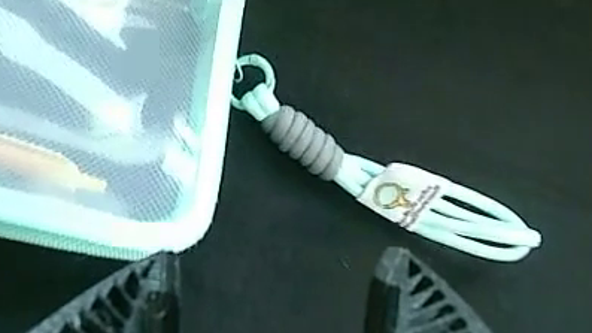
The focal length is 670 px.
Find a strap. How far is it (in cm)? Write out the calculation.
Pixel: (431, 197)
Edges: (248, 92), (522, 259)
Size in pixels = sqrt((522 - 248)^2 + (259 - 92)^2) = 321 px
Real size: about 14.0 cm
Depth = focal length * real size / size in pixels = 670 * 14.0 / 321 = 29.2 cm
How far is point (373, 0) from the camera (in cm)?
34.0
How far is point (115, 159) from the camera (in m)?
0.253
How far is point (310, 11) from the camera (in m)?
0.327
